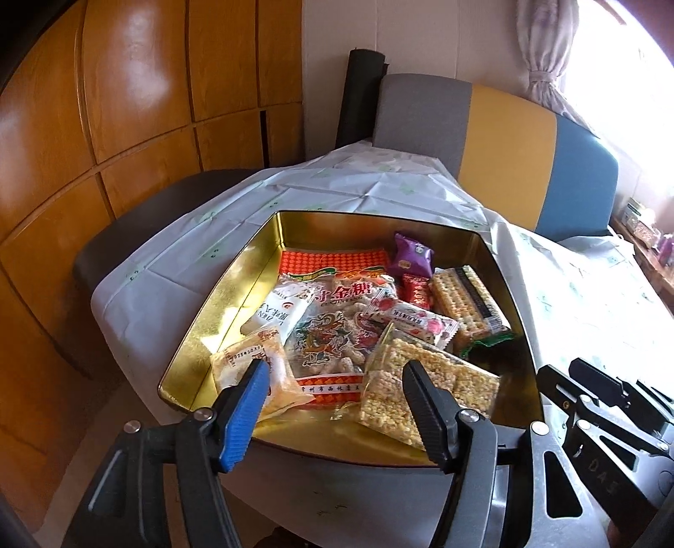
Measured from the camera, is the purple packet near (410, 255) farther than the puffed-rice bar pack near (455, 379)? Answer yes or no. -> Yes.
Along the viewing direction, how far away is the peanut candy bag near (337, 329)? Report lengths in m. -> ~0.23 meters.
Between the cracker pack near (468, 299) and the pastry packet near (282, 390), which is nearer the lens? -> The pastry packet.
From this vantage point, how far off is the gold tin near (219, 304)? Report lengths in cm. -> ~23 centimeters.
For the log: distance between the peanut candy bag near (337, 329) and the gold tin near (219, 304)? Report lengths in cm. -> ~12 centimeters.
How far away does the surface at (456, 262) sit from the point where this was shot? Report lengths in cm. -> ~32 centimeters.
